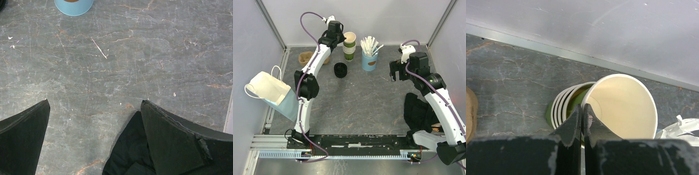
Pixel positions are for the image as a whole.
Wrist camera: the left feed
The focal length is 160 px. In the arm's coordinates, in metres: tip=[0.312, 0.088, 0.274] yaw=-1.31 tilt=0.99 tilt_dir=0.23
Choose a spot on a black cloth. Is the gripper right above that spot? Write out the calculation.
Black cloth: pixel (127, 148)
Going straight down, the gripper lands at: (91, 102)
Gap right in the image ≈ 0.080 m
Gap up in the image ≈ -0.102 m
Image right, in the arm's axes = (cos(yaw), sin(yaw)) = (cos(-1.31), sin(-1.31)) = (0.258, -0.966)
Image up, in the arm's axes = (-sin(yaw), cos(yaw)) = (0.966, 0.258)
Move = gap right · image right + gap up · image up = 0.080 · (0.258, -0.966) + (-0.102) · (0.966, 0.258) = (-0.078, -0.104) m
Goal = tip + move = (0.312, 0.088) + (-0.078, -0.104) = (0.234, -0.016) m
Length of the move = √((-0.078)² + (-0.104)²) = 0.130 m
Lined up (within 0.02 m)? 0.130 ≥ 0.02, so no
